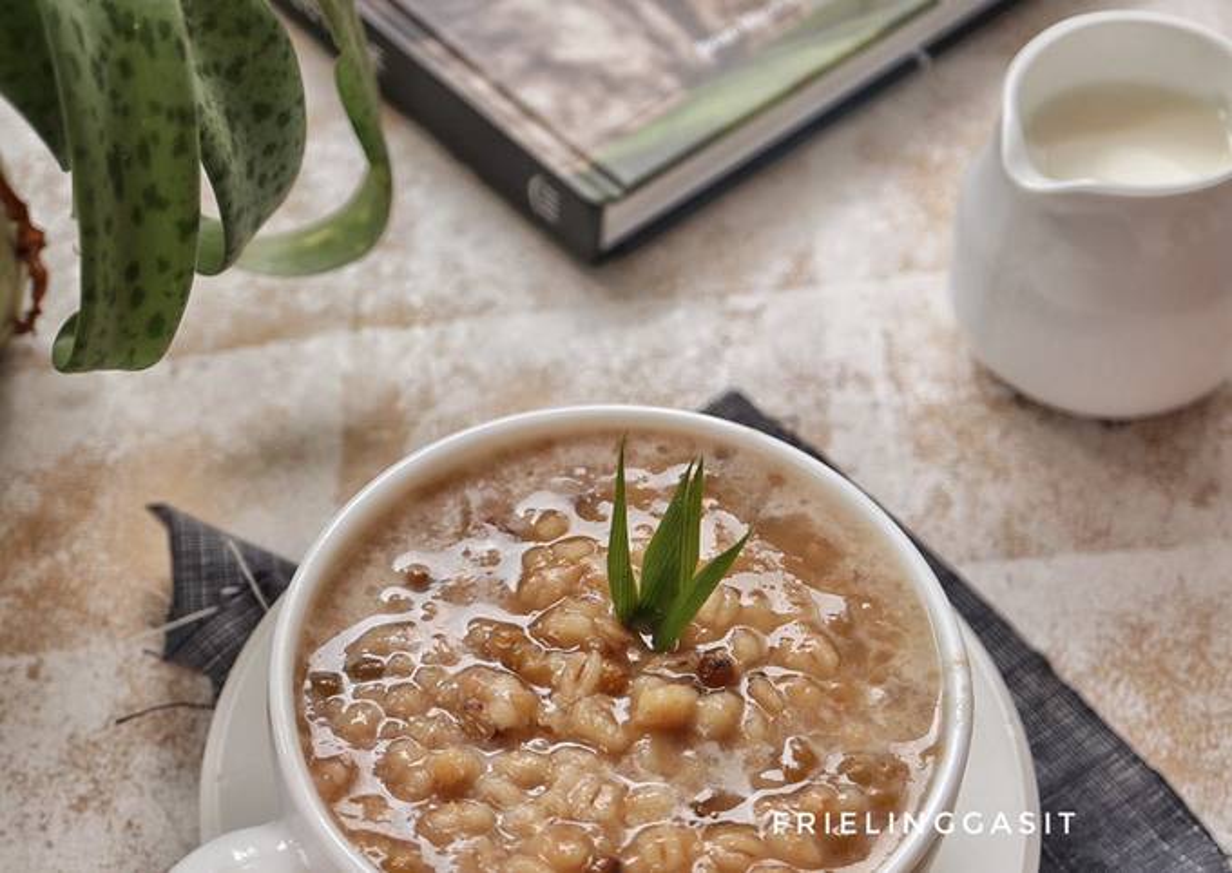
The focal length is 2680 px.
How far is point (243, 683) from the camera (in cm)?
50.6
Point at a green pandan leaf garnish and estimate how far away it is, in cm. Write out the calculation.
Pixel: (664, 562)
Endpoints: (656, 649), (691, 462)
Size in pixels = sqrt((691 - 656)^2 + (649 - 462)^2) = 190 px
Real size: about 3.2 cm
Distance = focal length * real size / size in pixels = 2680 * 3.2 / 190 = 45.1 cm
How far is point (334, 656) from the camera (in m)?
0.455
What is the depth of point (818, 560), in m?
0.470
